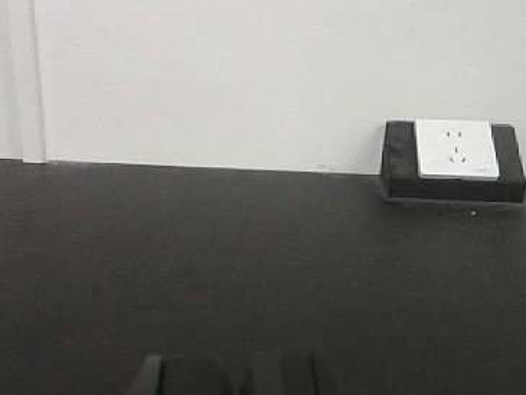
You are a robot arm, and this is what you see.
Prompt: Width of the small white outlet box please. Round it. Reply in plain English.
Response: It measures about 9 centimeters.

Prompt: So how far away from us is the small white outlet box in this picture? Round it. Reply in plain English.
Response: It's about 79 centimeters away.

